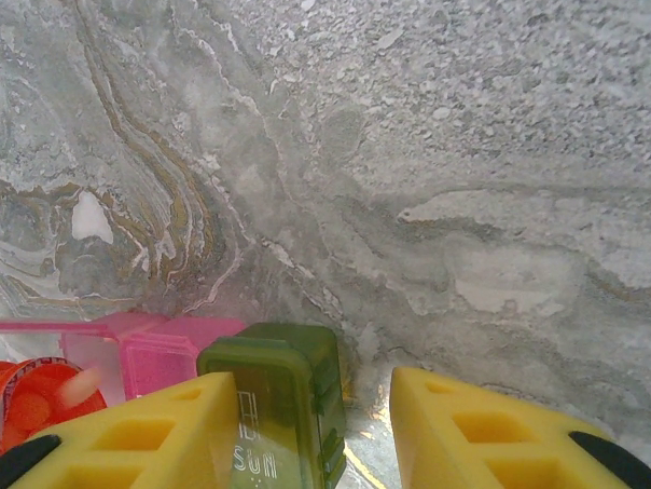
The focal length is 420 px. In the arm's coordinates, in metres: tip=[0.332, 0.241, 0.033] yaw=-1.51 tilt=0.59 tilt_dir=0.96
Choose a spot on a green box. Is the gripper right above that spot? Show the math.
Green box: pixel (282, 364)
Where the gripper would land: (314, 390)
Offset right in the image ≈ -0.005 m
Offset up in the image ≈ 0.007 m
Image right, in the arm's axes = (cos(yaw), sin(yaw)) = (cos(-1.51), sin(-1.51)) = (0.061, -0.998)
Image up, in the arm's axes = (-sin(yaw), cos(yaw)) = (0.998, 0.061)
Move = offset right · image right + offset up · image up = -0.005 · (0.061, -0.998) + 0.007 · (0.998, 0.061) = (0.007, 0.005) m
Goal = tip + move = (0.332, 0.241) + (0.007, 0.005) = (0.339, 0.246) m
Distance to move = √(0.007² + 0.005²) = 0.009 m
Lined up (within 0.02 m)? 0.009 < 0.02, so yes
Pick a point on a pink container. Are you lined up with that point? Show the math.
Pink container: pixel (143, 353)
Where the gripper would land: (314, 390)
Offset right in the image ≈ -0.047 m
Offset up in the image ≈ 0.003 m
Image right, in the arm's axes = (cos(yaw), sin(yaw)) = (cos(-1.51), sin(-1.51)) = (0.061, -0.998)
Image up, in the arm's axes = (-sin(yaw), cos(yaw)) = (0.998, 0.061)
Move = offset right · image right + offset up · image up = -0.047 · (0.061, -0.998) + 0.003 · (0.998, 0.061) = (0.000, 0.047) m
Goal = tip + move = (0.332, 0.241) + (0.000, 0.047) = (0.332, 0.288) m
Distance to move = √(0.000² + 0.047²) = 0.047 m
Lined up (within 0.02 m)? 0.047 ≥ 0.02, so no
